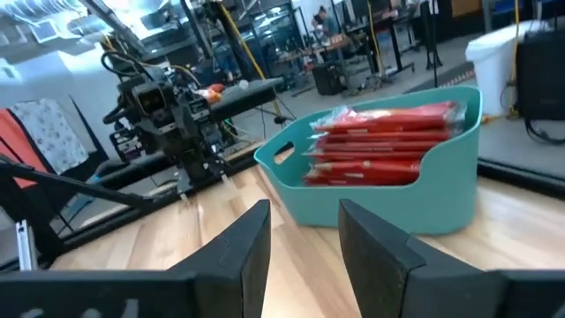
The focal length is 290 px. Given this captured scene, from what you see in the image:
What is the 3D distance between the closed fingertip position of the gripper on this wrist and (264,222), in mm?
29

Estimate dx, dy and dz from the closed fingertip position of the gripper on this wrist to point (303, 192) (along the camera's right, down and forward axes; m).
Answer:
(0.019, 0.022, 0.255)

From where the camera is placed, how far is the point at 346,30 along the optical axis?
4.450 meters

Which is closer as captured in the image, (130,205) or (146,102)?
(146,102)

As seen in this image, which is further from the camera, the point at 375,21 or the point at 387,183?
the point at 375,21

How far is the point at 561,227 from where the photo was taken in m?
0.276

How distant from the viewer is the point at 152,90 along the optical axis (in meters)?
0.523

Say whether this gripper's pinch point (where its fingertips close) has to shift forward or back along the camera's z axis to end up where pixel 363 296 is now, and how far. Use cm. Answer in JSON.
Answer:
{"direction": "back", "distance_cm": 2.8}

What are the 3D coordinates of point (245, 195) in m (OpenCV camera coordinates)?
(-0.069, 0.071, 0.583)

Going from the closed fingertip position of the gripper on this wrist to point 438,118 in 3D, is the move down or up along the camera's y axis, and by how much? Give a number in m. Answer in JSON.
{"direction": "up", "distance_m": 0.064}

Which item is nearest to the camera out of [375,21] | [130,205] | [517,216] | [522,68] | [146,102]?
[517,216]

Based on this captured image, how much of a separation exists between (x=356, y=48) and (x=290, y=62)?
1.158 m

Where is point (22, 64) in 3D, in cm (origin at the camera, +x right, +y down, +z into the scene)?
(-388.2, -145.6, 427.5)

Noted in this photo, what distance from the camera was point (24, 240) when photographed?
1.885 feet

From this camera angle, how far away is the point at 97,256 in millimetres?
562

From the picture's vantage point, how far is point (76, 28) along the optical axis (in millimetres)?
4383

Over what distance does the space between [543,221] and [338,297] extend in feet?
0.729

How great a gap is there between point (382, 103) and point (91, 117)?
5.513 m

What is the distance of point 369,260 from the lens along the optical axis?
0.250 ft

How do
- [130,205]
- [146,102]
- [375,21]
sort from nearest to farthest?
[146,102] < [130,205] < [375,21]

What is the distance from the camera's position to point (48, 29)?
4.260 m

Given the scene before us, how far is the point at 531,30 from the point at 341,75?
287.8 cm

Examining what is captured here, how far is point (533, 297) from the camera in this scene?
0.110 ft

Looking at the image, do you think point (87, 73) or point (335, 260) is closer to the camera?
point (335, 260)

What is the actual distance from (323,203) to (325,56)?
15.873 ft

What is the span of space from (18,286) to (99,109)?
570.6 centimetres

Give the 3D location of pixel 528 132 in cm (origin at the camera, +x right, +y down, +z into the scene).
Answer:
(160.4, -18.3, 182.3)
